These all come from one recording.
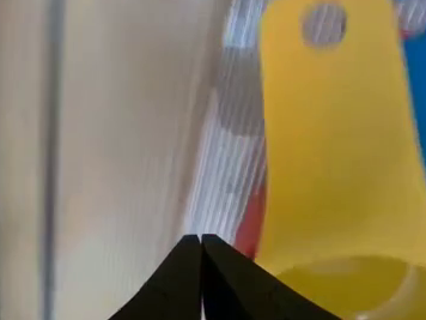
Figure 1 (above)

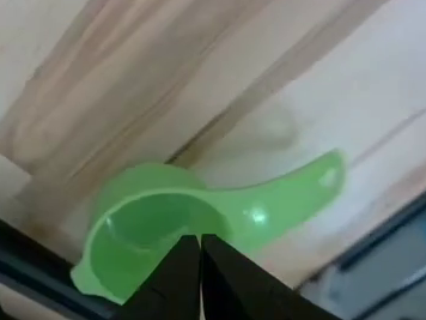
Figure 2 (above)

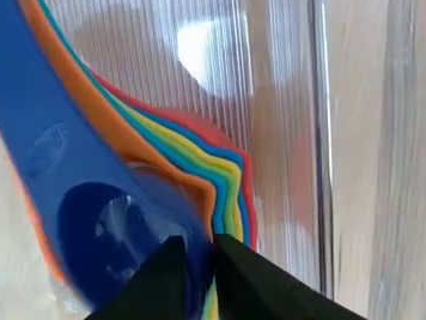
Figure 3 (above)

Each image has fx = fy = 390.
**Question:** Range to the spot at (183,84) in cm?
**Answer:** 18.4

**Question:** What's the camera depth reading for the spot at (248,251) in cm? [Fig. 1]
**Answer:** 18.0

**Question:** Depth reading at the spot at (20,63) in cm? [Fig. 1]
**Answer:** 16.4

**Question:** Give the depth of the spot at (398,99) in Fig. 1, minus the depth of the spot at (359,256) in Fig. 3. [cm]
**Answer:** -4.6

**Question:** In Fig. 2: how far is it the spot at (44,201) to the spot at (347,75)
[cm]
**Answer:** 17.2

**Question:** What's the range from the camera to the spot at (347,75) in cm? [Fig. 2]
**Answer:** 21.4

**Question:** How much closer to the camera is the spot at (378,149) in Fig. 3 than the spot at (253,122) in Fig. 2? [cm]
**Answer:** 3.1

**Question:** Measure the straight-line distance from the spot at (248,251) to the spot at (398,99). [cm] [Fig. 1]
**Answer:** 8.6

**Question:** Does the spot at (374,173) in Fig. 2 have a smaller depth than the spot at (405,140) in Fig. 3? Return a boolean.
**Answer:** False

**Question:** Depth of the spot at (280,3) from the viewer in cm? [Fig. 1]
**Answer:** 14.5

